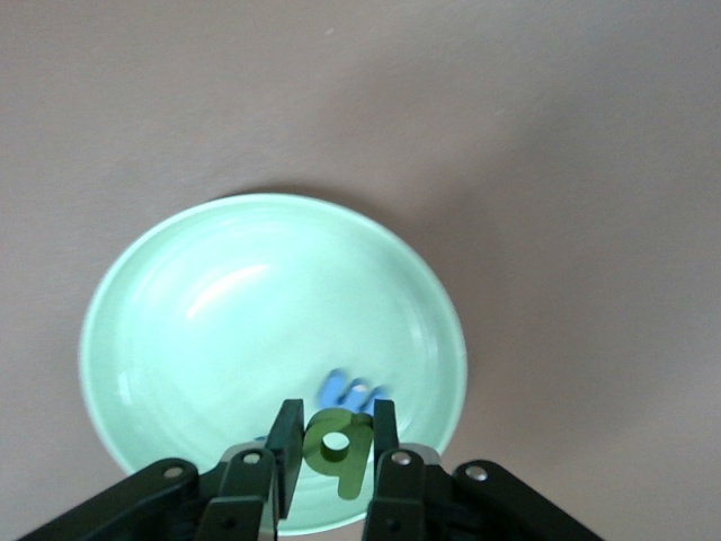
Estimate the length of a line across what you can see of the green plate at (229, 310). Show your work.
Real size: about 19.1 cm
Edge pixels: (80, 345), (456, 313)
Size in pixels = sqrt((456 - 80)^2 + (345 - 313)^2) = 377 px
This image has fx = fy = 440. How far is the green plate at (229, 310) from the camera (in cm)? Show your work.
Depth = focal length * real size / size in pixels = 440 * 19.1 / 377 = 22.3 cm
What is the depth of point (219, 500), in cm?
9.3
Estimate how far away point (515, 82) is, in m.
0.218
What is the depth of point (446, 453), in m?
0.277
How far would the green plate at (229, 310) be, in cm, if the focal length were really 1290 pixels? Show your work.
Depth = focal length * real size / size in pixels = 1290 * 19.1 / 377 = 65.4 cm
